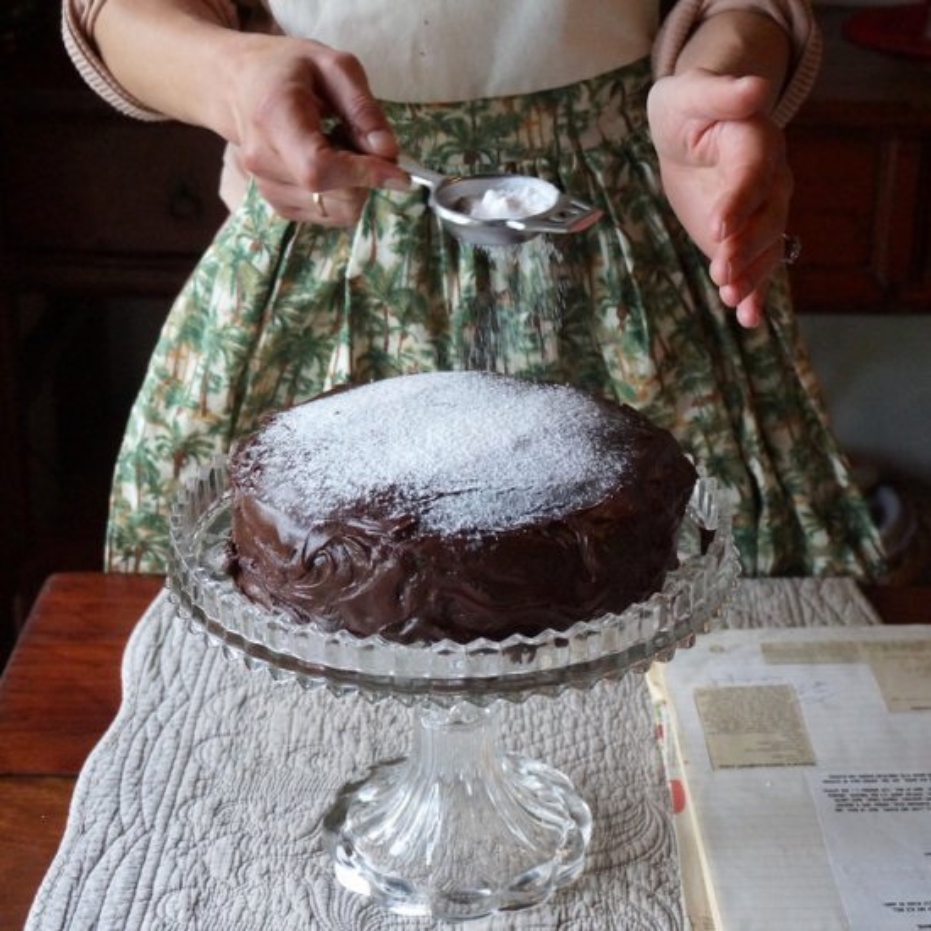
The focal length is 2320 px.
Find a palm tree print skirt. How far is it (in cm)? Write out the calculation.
Pixel: (500, 319)
Edges: (175, 305), (804, 359)
Apparent span = sqrt((804 - 175)**2 + (359 - 305)**2) = 631 px
Actual span ~ 40.7 cm
Distance = focal length * actual span / apparent span = 2320 * 40.7 / 631 = 149.6 cm
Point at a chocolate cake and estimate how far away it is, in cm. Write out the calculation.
Pixel: (456, 508)
Edges: (232, 515), (686, 501)
Apparent span = sqrt((686 - 232)**2 + (515 - 501)**2) = 454 px
Actual span ~ 21.9 cm
Distance = focal length * actual span / apparent span = 2320 * 21.9 / 454 = 111.9 cm
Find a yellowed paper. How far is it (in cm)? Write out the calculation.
Pixel: (754, 727)
Edges: (698, 710), (809, 742)
Apparent span = sqrt((809 - 698)**2 + (742 - 710)**2) = 116 px
Actual span ~ 6.3 cm
Distance = focal length * actual span / apparent span = 2320 * 6.3 / 116 = 126.0 cm
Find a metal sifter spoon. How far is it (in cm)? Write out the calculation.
Pixel: (500, 205)
Edges: (398, 165), (594, 220)
Apparent span = sqrt((594 - 398)**2 + (220 - 165)**2) = 204 px
Actual span ~ 11.4 cm
Distance = focal length * actual span / apparent span = 2320 * 11.4 / 204 = 129.6 cm
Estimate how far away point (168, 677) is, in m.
1.339
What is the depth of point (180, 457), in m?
1.524
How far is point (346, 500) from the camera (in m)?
1.112
